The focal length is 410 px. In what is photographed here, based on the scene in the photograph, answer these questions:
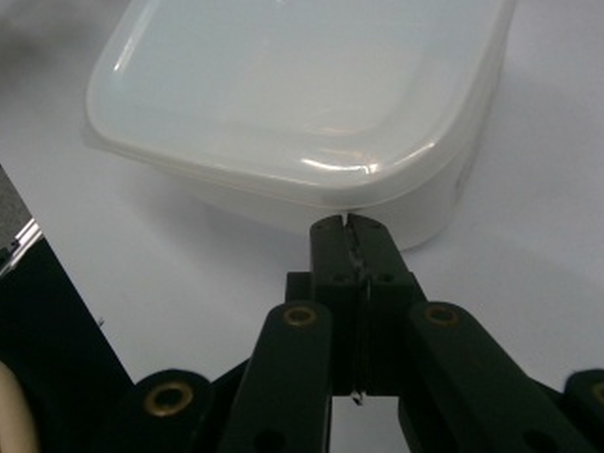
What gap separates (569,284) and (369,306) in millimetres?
85

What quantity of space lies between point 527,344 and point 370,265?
0.241 feet

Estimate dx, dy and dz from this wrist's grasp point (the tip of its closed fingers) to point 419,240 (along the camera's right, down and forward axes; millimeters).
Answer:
(30, -2, 30)

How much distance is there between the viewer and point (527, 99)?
148 mm

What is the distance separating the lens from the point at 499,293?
130mm

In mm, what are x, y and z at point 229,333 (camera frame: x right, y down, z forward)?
(-28, 41, 159)

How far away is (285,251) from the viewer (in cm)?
16.2

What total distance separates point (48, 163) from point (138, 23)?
0.135m

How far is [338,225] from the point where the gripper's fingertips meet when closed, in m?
0.009

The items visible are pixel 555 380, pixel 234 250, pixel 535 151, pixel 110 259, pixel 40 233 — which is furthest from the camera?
pixel 40 233

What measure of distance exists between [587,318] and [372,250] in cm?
7.9

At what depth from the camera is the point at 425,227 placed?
13.8 cm

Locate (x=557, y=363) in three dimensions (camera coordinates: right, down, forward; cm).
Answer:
(7.5, 4.0, 11.8)

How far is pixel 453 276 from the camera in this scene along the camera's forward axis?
136 millimetres

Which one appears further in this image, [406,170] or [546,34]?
[546,34]

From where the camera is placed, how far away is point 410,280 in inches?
3.05

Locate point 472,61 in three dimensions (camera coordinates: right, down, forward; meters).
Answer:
(0.040, -0.039, 0.094)

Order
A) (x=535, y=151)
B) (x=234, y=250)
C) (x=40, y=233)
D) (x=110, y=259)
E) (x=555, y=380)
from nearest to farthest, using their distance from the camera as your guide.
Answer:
1. (x=555, y=380)
2. (x=535, y=151)
3. (x=234, y=250)
4. (x=110, y=259)
5. (x=40, y=233)

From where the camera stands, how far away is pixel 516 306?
0.127 metres

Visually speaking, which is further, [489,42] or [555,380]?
[555,380]

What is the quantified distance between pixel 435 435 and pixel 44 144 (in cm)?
26.0

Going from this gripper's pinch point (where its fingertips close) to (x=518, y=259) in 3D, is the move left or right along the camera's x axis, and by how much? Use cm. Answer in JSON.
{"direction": "right", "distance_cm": 5.9}

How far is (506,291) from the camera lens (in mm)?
129

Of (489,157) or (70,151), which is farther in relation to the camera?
(70,151)

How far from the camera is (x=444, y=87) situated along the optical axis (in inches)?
3.69

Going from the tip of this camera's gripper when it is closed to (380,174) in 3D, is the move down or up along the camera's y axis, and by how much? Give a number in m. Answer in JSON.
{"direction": "up", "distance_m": 0.018}
